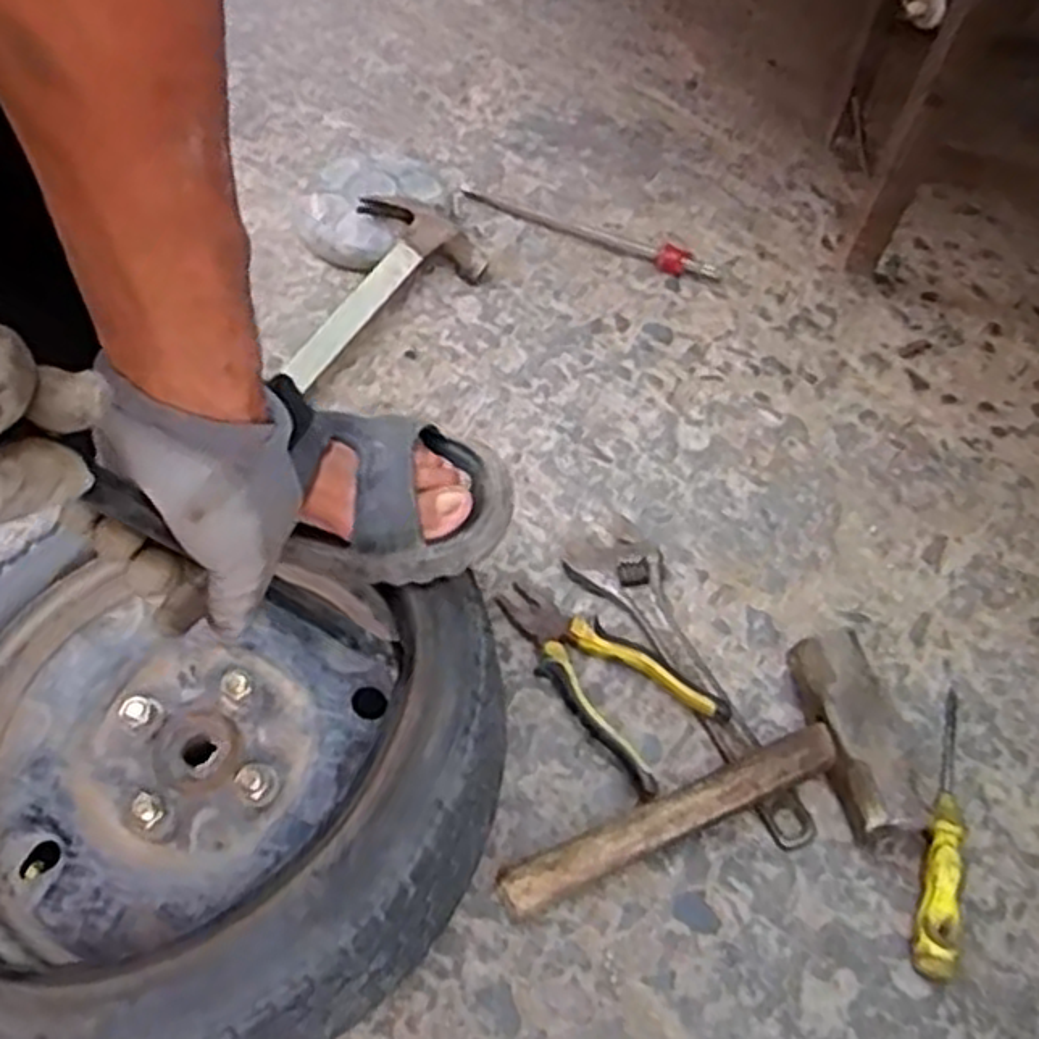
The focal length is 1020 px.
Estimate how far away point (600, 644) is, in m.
0.74
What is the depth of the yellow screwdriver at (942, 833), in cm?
69.4
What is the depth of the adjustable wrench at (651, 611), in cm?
75.0
